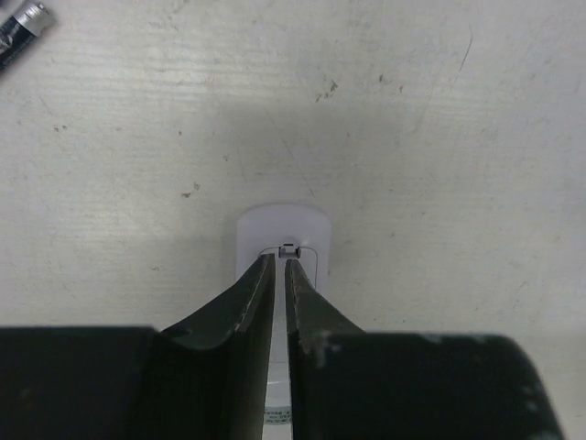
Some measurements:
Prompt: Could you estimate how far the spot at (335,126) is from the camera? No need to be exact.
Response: 17 centimetres

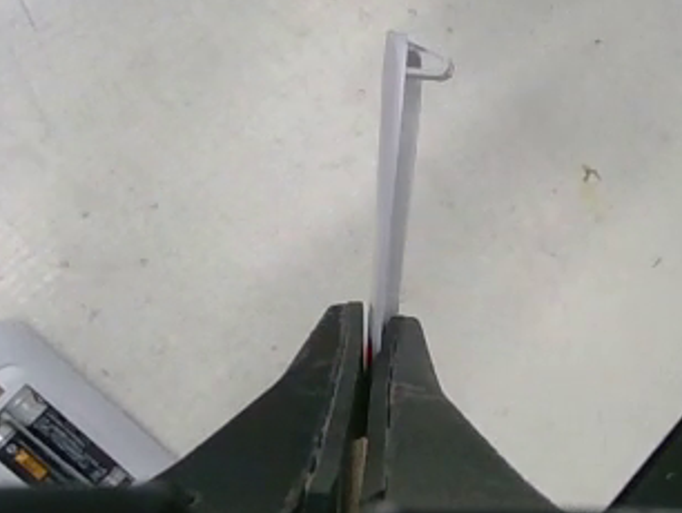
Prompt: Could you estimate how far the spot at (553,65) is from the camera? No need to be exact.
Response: 37 centimetres

